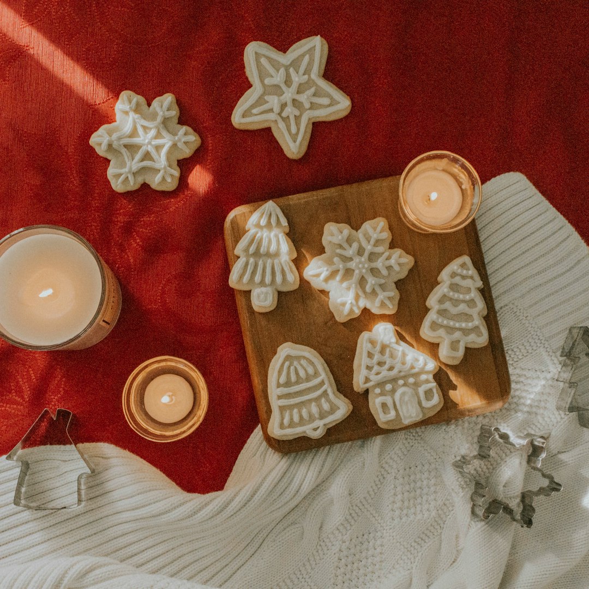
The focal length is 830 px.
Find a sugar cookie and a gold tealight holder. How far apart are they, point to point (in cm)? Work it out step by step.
Sugar cookie: at (288, 93), depth ~ 63.5 cm
Gold tealight holder: at (138, 398), depth ~ 62.5 cm
Offset across the image ~ 25.8 cm
Depth offset = 63.5 - 62.5 = 1.0 cm
Straight-line distance = sqrt(offset across the image**2 + depth offset**2) = sqrt(25.8**2 + 1.0**2) = 25.8 cm
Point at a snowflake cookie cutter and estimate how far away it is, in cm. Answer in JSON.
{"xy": [481, 486], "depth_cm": 61.4}
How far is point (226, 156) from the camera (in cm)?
64.6
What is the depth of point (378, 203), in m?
0.621
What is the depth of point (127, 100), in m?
0.636
